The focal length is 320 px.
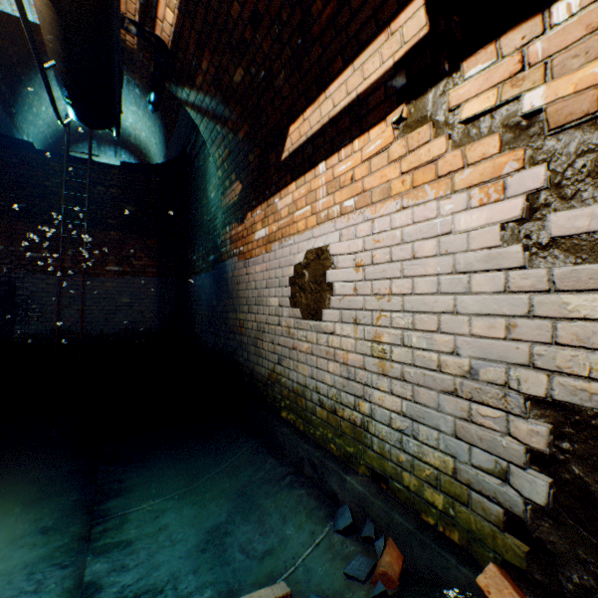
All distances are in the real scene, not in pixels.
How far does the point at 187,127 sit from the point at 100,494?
8272 millimetres

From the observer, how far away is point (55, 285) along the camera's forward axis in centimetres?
711

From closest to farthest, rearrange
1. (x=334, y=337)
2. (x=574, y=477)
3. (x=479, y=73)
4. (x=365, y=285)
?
(x=574, y=477) → (x=479, y=73) → (x=365, y=285) → (x=334, y=337)

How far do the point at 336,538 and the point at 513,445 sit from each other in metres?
1.15

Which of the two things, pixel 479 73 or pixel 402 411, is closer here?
pixel 479 73

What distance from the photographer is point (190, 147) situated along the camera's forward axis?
7635 millimetres

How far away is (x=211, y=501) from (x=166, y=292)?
649 centimetres

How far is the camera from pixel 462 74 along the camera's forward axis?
1.37 meters

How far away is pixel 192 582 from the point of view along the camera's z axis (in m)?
1.83

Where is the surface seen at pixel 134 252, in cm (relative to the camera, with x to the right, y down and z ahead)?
(-404, -117, 787)

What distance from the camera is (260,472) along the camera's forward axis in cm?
257

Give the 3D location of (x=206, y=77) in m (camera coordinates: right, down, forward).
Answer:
(-0.99, -2.38, 3.37)

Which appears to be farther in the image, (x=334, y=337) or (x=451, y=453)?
(x=334, y=337)

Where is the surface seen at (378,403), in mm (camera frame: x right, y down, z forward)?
(468, 610, 1875)

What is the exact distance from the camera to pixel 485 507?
1316mm

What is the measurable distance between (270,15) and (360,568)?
3.56 meters

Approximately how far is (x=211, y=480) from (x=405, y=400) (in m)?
1.92

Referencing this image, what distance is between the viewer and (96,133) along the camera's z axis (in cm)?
1535

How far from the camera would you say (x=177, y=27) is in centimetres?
309

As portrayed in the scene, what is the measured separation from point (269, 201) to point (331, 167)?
111 centimetres

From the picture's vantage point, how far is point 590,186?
3.35ft

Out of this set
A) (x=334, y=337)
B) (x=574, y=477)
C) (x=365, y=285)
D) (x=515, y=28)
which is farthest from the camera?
(x=334, y=337)

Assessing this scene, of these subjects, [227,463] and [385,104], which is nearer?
[385,104]
